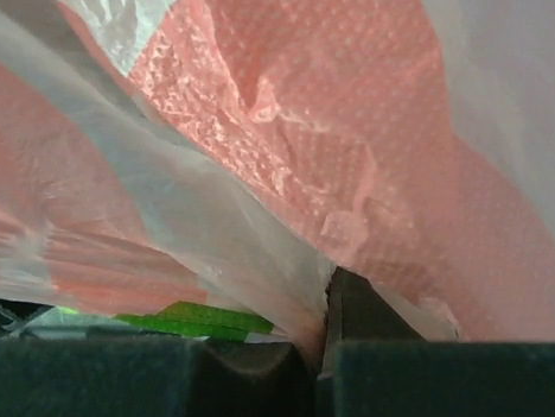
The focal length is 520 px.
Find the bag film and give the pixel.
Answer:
(340,132)

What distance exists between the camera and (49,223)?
0.157 meters

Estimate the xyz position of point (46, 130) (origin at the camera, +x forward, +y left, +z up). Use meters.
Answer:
(0.159, 0.066, 0.023)

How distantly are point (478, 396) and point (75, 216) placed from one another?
142 millimetres

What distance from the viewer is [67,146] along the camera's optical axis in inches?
6.19

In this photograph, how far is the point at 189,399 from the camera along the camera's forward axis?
1.36 inches

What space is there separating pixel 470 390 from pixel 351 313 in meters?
0.061

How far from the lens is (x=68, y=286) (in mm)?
156

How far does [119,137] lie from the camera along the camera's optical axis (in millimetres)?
156

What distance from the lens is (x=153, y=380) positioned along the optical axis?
0.033 metres

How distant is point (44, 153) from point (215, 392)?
136 millimetres

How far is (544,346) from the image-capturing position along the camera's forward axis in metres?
0.032

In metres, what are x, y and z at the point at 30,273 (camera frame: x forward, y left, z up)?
(0.160, 0.070, -0.019)

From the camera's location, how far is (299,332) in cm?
8.4

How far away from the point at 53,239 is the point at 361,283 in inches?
3.70
